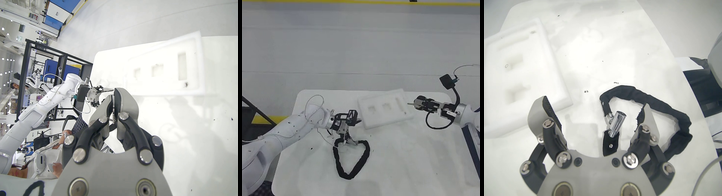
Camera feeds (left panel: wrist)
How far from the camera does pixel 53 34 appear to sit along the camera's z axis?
14.393ft

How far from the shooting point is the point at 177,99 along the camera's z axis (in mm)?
318

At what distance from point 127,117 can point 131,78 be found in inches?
14.58

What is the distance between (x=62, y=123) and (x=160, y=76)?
2732 mm

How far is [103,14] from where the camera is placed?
1.84m

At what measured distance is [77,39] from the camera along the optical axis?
269.4 centimetres

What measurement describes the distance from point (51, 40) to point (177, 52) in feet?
20.09

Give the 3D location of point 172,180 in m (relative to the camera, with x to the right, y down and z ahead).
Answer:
(0.207, 0.320, 0.293)

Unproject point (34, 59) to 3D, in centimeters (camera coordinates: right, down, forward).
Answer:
(-337.5, -145.6, 352.3)

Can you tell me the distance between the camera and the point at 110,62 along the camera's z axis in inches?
23.45

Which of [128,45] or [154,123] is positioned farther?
[128,45]

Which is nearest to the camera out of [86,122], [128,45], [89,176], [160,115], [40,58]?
[89,176]

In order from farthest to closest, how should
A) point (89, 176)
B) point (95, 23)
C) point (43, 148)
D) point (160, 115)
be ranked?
point (95, 23)
point (43, 148)
point (160, 115)
point (89, 176)

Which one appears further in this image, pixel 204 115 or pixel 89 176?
pixel 204 115

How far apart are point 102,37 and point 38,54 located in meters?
3.93

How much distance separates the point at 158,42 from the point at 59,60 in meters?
1.14

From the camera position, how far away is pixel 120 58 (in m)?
0.53

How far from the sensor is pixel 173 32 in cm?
86.8

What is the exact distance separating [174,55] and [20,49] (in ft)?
19.29

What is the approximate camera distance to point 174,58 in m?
0.31

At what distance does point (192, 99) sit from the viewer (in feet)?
0.94

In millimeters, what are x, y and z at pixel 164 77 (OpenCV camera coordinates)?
(182, -64, 330)

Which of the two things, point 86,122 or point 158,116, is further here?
point 86,122
